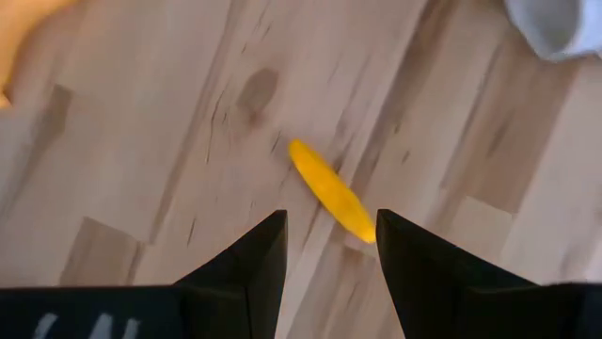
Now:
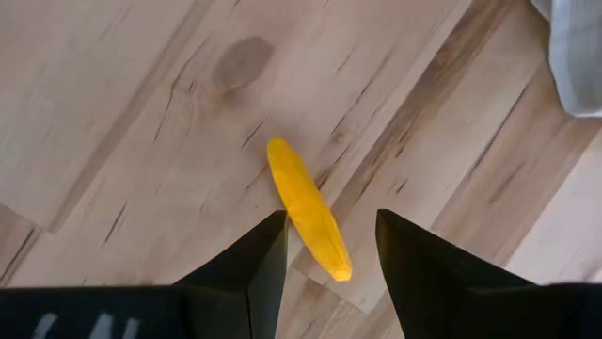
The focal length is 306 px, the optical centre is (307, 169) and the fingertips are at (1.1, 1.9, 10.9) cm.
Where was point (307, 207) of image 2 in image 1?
[331, 189]
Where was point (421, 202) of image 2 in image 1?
[427, 164]
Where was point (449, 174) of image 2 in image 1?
[445, 136]
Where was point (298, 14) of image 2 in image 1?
[292, 44]
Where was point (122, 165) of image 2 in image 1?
[189, 186]
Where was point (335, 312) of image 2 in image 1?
[374, 271]
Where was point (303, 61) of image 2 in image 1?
[302, 78]
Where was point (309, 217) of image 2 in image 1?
[334, 196]
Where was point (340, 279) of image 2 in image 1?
[372, 241]
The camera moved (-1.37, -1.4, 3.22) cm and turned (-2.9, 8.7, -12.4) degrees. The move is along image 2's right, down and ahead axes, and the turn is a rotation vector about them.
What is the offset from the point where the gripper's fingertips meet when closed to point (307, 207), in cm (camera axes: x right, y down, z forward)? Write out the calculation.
Match in image 1: (331, 189)
Lens distortion: small
Without the rotation = (331, 189) rotated by (2.9, -8.7, 12.4) degrees = (282, 173)
Shift in y = 173 - 207 = -34 px
Pixels from centre = 173 - 169 = 4 px
Depth = (focal length * move down - pixels from centre * move ahead) / shift = (306 * (-1.4) - 4 * 3.22) / (-34) = (-428.4 - 12.88) / (-34) = -441.28 / (-34) = 13.0 cm
Right of the camera = (x - centre x) * depth / focal length = (307 - 307) * 13.0 / 306 = 0.0 cm
Down from the camera = (y - centre y) * depth / focal length = (207 - 169) * 13.0 / 306 = 1.6 cm
Offset = (right, down, depth) - fingertips = (0.0, 1.6, 13.0) - (1.1, 1.9, 10.9) = (-1.1, -0.3, 2.1) cm
Between the fingers? no
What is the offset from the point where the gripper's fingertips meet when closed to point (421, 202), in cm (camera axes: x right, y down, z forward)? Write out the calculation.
Match in image 1: (427, 164)
Lens distortion: small
Without the rotation = (427, 164) rotated by (2.9, -8.7, 12.4) degrees = (376, 169)
Shift in x = 376 - 421 = -45 px
Pixels from centre = 376 - 307 = 69 px
Depth = (focal length * move right - pixels from centre * move ahead) / shift = (306 * (-1.37) - 69 * 3.22) / (-45) = (-419.22 - 222.18) / (-45) = -641.4 / (-45) = 14.3 cm
Right of the camera = (x - centre x) * depth / focal length = (421 - 307) * 14.3 / 306 = 5.3 cm
Down from the camera = (y - centre y) * depth / focal length = (202 - 169) * 14.3 / 306 = 1.5 cm
Offset = (right, down, depth) - fingertips = (5.3, 1.5, 14.3) - (1.1, 1.9, 10.9) = (4.2, -0.4, 3.4) cm
Between the fingers? no
